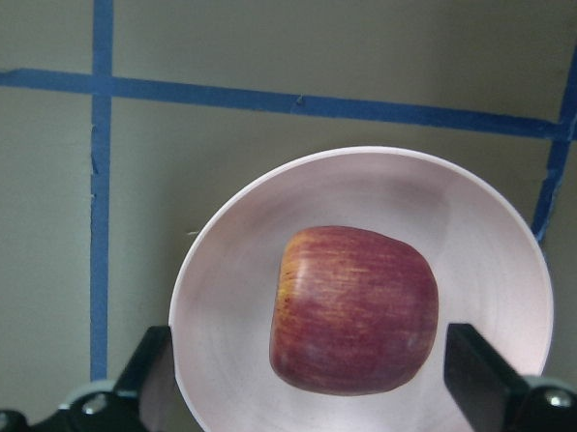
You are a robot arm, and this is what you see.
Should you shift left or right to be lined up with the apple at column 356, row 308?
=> Right
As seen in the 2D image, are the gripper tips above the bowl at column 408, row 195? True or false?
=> False
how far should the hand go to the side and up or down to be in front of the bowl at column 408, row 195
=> Right: 54 mm, up: 41 mm
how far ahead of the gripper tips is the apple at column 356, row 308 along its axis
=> About 16 mm
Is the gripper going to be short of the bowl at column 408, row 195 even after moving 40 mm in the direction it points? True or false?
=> True
